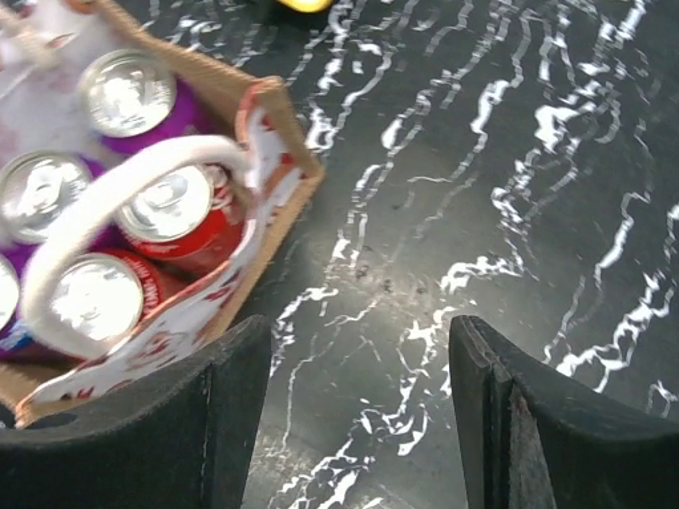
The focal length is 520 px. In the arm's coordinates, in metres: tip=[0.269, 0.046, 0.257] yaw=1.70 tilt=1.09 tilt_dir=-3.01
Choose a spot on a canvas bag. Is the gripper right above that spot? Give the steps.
Canvas bag: at (20, 101)
Spot straight below the gripper: (368, 357)
Gap right in the picture ≈ -0.199 m
Gap up in the picture ≈ 0.139 m
Picture right, in the arm's axes = (cos(yaw), sin(yaw)) = (cos(1.70), sin(1.70)) = (-0.129, 0.992)
Picture up, in the arm's axes = (-sin(yaw), cos(yaw)) = (-0.992, -0.129)
Move = gap right · picture right + gap up · picture up = -0.199 · (-0.129, 0.992) + 0.139 · (-0.992, -0.129) = (-0.112, -0.215) m
New position = tip + move = (0.269, 0.046) + (-0.112, -0.215) = (0.157, -0.169) m
Length of the move = √((-0.112)² + (-0.215)²) = 0.242 m
Lined up (within 0.02 m)? 0.242 ≥ 0.02, so no
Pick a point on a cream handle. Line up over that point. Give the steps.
Cream handle: at (117, 186)
Spot straight below the gripper: (368, 357)
Gap right in the picture ≈ -0.070 m
Gap up in the picture ≈ 0.038 m
Picture right, in the arm's axes = (cos(yaw), sin(yaw)) = (cos(1.70), sin(1.70)) = (-0.129, 0.992)
Picture up, in the arm's axes = (-sin(yaw), cos(yaw)) = (-0.992, -0.129)
Move = gap right · picture right + gap up · picture up = -0.070 · (-0.129, 0.992) + 0.038 · (-0.992, -0.129) = (-0.029, -0.074) m
New position = tip + move = (0.269, 0.046) + (-0.029, -0.074) = (0.240, -0.028) m
Length of the move = √((-0.029)² + (-0.074)²) = 0.079 m
Lined up before moving (within 0.02 m)? 0.079 ≥ 0.02, so no
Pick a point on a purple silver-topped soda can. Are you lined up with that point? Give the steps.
Purple silver-topped soda can: at (136, 101)
Spot straight below the gripper: (368, 357)
Gap right in the picture ≈ -0.133 m
Gap up in the picture ≈ 0.138 m
Picture right, in the arm's axes = (cos(yaw), sin(yaw)) = (cos(1.70), sin(1.70)) = (-0.129, 0.992)
Picture up, in the arm's axes = (-sin(yaw), cos(yaw)) = (-0.992, -0.129)
Move = gap right · picture right + gap up · picture up = -0.133 · (-0.129, 0.992) + 0.138 · (-0.992, -0.129) = (-0.120, -0.150) m
New position = tip + move = (0.269, 0.046) + (-0.120, -0.150) = (0.149, -0.104) m
Length of the move = √((-0.120)² + (-0.150)²) = 0.192 m
Lined up (within 0.02 m)? 0.192 ≥ 0.02, so no
